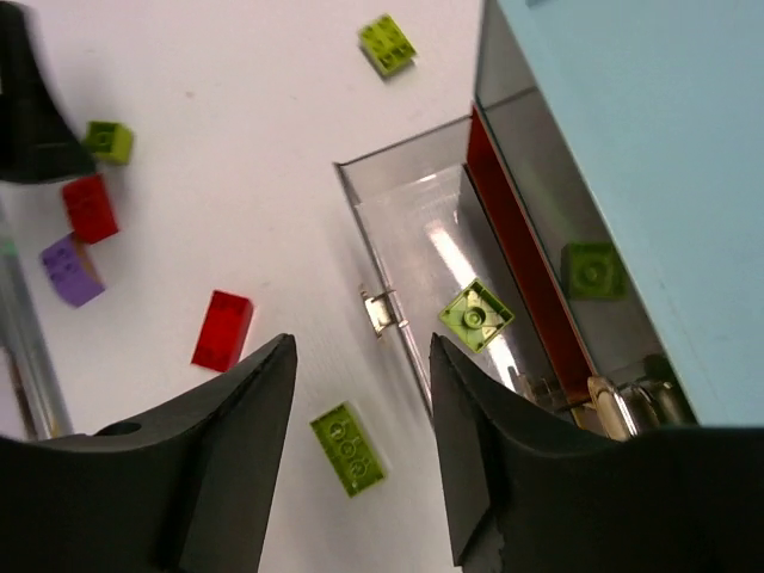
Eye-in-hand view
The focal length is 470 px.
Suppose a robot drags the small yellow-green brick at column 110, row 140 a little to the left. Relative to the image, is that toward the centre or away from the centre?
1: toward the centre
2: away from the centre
2
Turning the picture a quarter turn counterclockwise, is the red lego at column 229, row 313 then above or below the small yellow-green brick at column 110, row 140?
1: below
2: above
2
